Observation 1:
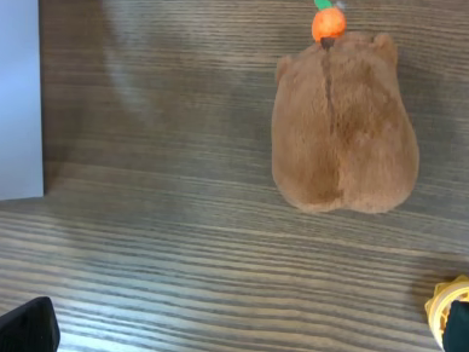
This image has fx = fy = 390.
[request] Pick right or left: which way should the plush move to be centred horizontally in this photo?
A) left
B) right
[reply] A
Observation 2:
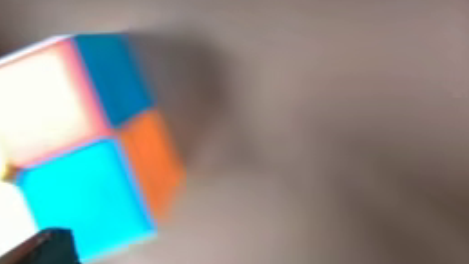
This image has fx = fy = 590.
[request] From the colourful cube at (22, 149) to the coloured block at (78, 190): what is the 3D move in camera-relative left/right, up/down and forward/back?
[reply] 1.2 centimetres right, 1.0 centimetres down, 0.2 centimetres forward.
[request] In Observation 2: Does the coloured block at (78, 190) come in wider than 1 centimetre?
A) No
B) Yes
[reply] B
